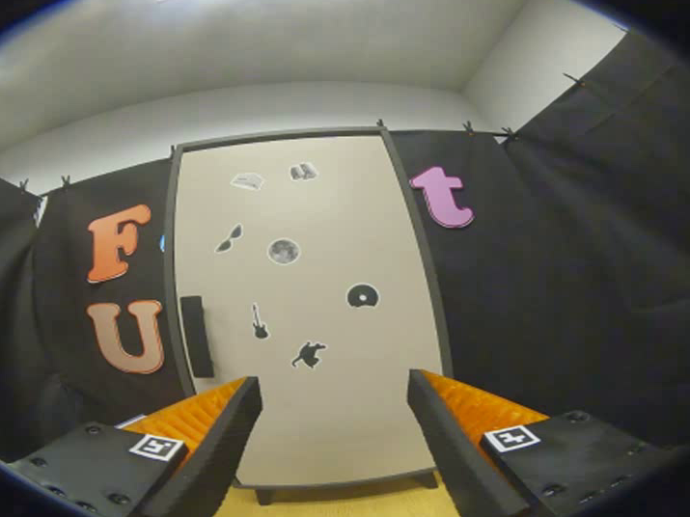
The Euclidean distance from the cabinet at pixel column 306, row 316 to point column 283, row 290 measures 5.4 cm.
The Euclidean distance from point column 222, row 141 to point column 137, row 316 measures 73.8 cm.
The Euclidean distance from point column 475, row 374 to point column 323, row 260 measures 81.7 cm.
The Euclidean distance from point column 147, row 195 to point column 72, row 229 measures 38.1 cm.
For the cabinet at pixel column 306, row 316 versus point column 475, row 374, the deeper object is point column 475, row 374.
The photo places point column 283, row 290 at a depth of 43.8 cm.
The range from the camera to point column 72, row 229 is 90.7 cm.
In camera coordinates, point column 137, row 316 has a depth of 86.0 cm.
